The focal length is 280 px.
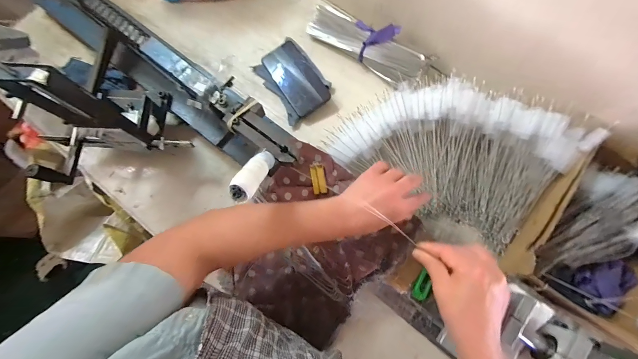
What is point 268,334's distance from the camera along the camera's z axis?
31.7 cm

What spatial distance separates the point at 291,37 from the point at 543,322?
64.7 cm

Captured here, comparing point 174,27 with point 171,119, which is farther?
point 174,27

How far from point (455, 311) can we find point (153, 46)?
0.526 meters

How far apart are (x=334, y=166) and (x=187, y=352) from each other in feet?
1.090

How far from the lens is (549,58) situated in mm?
429

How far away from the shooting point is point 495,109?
1.574 ft

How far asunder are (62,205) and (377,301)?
0.681 metres

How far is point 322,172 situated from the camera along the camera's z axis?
472 millimetres

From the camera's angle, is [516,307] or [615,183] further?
[615,183]

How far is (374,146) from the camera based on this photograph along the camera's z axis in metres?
0.486

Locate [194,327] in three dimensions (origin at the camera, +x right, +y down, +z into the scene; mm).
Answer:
(-111, 131, 247)

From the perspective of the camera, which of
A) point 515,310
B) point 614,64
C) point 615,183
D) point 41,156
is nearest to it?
point 515,310

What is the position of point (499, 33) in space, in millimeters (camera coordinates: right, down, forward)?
(290, -234, 446)

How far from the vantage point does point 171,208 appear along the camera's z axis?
52.6 centimetres

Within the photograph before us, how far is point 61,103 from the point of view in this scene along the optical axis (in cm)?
36.6

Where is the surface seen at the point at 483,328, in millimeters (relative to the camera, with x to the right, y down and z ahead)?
(163, 147, 276)

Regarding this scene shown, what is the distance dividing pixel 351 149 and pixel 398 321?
30.3cm

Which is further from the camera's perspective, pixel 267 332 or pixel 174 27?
pixel 174 27

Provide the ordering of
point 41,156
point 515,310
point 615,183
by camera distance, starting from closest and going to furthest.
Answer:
point 515,310
point 615,183
point 41,156

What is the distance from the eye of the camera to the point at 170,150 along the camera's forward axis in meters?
0.571

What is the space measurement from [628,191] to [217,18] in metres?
0.825

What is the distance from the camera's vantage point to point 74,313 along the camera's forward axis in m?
0.215
